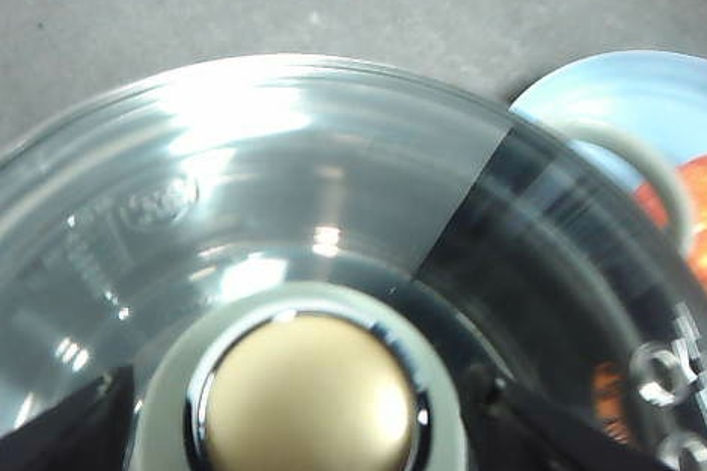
[request] Work out how far the knob located at (305, 429) is from the camera's viewpoint. Round it. Use a full sentence.
[reply] The knob located at (305, 429) sits 13 centimetres from the camera.
